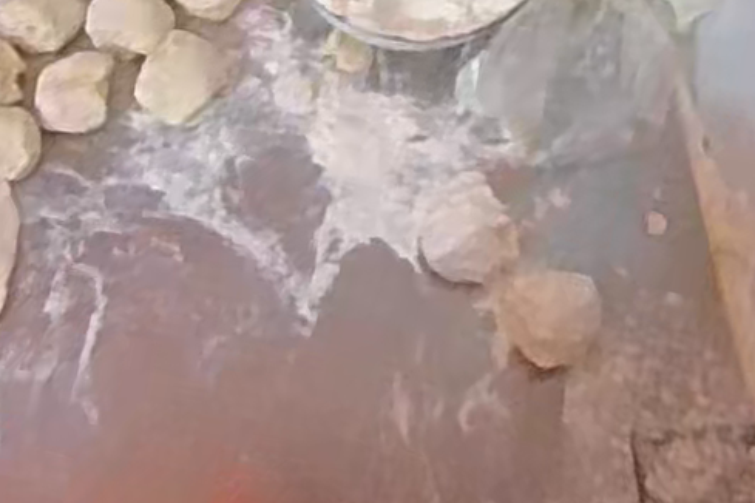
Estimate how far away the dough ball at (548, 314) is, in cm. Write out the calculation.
Endpoints: (495, 317), (602, 317)
Actual size ~ 6.2 cm
Apparent size = 602 - 495 = 107 px
Focal length ~ 1070 px
Depth = focal length * actual size / apparent size = 1070 * 6.2 / 107 = 62.0 cm
